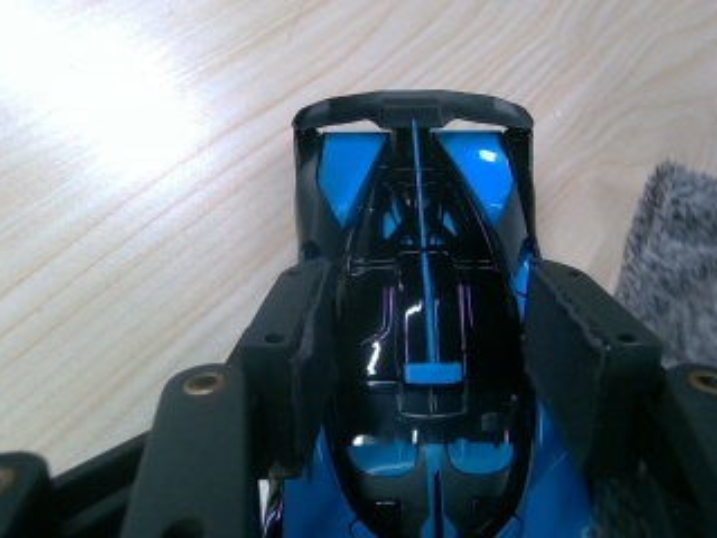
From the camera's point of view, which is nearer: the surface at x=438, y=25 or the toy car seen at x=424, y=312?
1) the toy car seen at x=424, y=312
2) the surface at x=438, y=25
1) the toy car seen at x=424, y=312

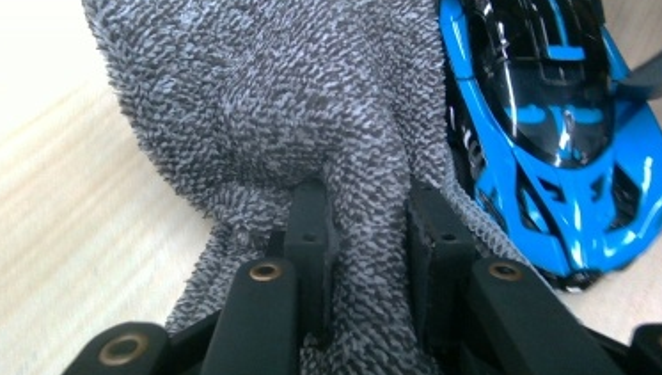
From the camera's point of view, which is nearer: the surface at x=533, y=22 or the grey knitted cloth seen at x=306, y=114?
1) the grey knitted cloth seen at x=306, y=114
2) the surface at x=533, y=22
1) the grey knitted cloth seen at x=306, y=114

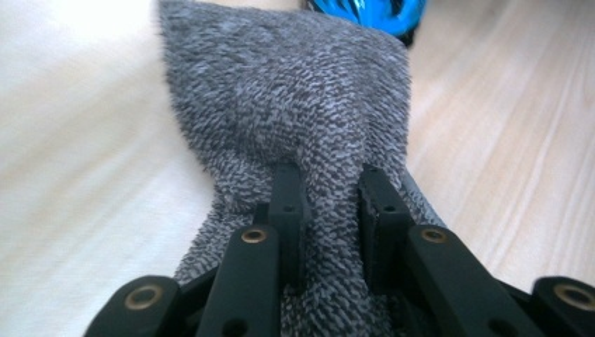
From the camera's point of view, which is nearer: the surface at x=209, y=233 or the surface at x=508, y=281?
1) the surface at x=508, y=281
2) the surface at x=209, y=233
2) the surface at x=209, y=233

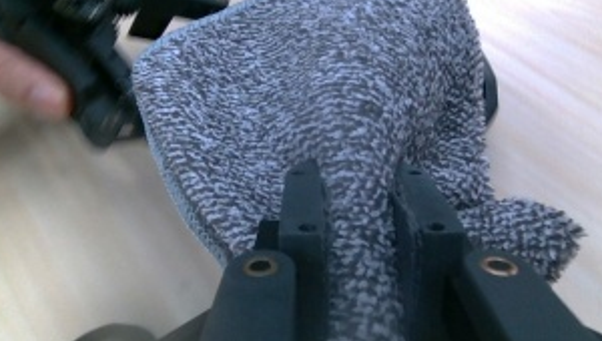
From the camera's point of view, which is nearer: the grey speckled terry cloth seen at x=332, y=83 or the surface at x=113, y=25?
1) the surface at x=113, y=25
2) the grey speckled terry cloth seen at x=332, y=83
2) the grey speckled terry cloth seen at x=332, y=83

